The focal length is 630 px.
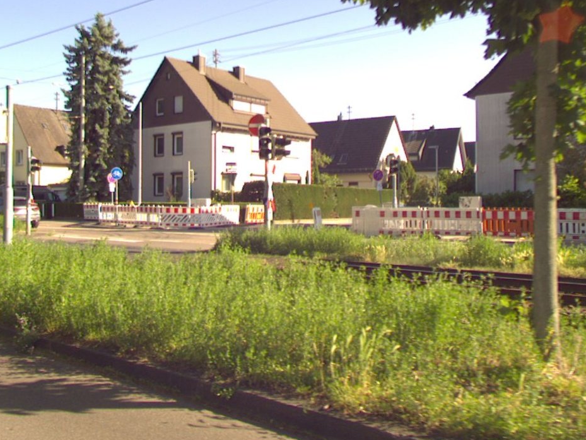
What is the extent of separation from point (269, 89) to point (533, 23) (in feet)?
162

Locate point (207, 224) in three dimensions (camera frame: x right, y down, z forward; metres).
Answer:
(-4.31, 0.21, 31.03)

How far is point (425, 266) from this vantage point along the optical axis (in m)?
13.5

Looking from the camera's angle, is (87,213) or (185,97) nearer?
(87,213)

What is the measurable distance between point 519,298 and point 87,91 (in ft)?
125

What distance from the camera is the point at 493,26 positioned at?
475cm

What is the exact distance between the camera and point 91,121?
42.4 meters

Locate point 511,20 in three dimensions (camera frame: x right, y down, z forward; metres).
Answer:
(1.53, -1.37, 4.51)

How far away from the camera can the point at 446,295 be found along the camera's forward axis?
10.5 meters

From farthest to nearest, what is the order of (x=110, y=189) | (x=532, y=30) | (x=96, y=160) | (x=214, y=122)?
(x=96, y=160), (x=214, y=122), (x=110, y=189), (x=532, y=30)

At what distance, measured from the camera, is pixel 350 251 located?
49.8ft

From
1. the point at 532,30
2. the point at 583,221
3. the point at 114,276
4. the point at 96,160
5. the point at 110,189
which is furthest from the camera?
the point at 96,160

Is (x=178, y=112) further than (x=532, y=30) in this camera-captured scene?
Yes

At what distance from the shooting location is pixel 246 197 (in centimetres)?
3792

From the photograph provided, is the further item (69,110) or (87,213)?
(69,110)

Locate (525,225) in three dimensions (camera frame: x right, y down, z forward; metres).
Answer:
(9.11, 0.18, 25.61)

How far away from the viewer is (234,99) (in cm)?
4439

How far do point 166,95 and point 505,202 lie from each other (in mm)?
26161

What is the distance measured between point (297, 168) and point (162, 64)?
13.0 m

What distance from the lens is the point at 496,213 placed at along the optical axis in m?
27.3

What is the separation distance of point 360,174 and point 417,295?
50930mm

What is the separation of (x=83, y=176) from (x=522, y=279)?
115ft

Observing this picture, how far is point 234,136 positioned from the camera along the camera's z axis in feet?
142
